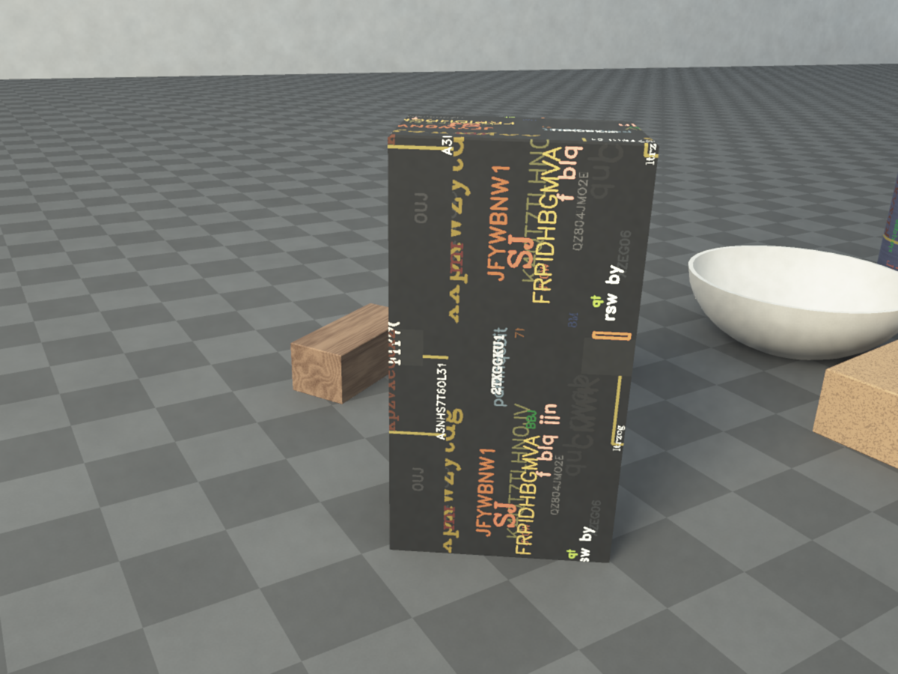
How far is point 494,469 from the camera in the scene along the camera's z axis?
12.74 inches

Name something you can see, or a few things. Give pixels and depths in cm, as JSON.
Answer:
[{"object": "bowl", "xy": [796, 288], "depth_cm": 61.8}, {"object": "block", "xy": [343, 356], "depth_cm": 45.6}]

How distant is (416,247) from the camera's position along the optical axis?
0.291 metres

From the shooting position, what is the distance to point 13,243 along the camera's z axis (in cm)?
75.8

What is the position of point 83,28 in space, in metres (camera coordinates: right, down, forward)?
(-1.061, -0.896, 2.344)

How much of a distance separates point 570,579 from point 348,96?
1919 mm

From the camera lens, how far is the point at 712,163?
126.1 centimetres

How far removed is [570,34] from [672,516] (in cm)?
316.1

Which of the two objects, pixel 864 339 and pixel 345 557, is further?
pixel 864 339

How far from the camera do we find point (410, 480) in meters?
0.328

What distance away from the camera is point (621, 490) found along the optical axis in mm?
390

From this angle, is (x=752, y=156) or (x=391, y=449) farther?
(x=752, y=156)

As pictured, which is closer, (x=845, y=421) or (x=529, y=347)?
(x=529, y=347)

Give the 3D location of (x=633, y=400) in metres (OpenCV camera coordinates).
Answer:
(0.110, 0.038, 0.481)

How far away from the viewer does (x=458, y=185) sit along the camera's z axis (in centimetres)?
28.2

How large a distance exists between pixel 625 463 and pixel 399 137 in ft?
0.718

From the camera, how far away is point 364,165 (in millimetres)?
1177

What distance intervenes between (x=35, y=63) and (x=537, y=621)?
2510 millimetres
